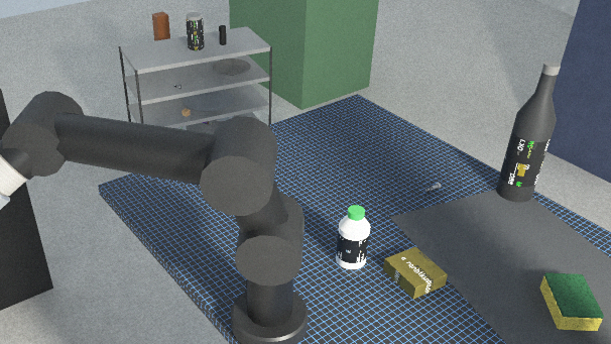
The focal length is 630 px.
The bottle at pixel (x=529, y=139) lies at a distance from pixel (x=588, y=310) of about 14.8in.
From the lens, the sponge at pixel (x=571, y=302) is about 42.7in away.
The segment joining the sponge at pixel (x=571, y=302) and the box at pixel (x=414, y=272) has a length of 10.2in.
